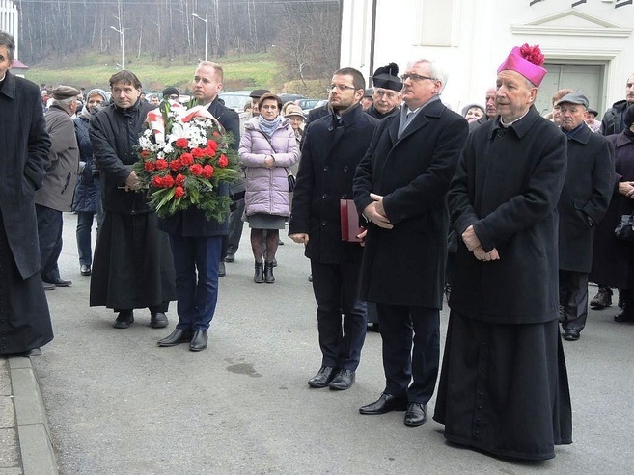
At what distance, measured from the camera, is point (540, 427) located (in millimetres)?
5738

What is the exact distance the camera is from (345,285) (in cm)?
726

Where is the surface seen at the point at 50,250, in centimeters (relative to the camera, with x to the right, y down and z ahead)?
(-270, 14, 1089)

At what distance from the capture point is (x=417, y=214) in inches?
249

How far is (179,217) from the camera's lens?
831cm

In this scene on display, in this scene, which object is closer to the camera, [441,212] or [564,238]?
[441,212]

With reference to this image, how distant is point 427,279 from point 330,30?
61.2 m

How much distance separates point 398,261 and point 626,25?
15.2m

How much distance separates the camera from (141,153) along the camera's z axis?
27.3 feet

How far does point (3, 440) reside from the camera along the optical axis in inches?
224

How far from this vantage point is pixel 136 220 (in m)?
9.12

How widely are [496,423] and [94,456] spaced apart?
87.0 inches

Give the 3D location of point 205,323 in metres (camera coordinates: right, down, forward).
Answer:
(-0.89, 0.68, 8.47)

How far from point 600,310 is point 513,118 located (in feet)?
19.2

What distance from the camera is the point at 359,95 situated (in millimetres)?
7279

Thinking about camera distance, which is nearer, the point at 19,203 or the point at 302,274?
the point at 19,203

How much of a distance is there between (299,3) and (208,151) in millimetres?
60973

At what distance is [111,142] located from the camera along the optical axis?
29.4 ft

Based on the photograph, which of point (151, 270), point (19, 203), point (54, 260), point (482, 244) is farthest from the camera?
point (54, 260)

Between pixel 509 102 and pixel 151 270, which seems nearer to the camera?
pixel 509 102

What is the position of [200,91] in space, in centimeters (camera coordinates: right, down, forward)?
(-91, -115, 837)

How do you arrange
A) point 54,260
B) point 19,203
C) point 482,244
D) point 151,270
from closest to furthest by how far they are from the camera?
1. point 482,244
2. point 19,203
3. point 151,270
4. point 54,260

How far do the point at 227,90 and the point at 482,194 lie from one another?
2526 inches
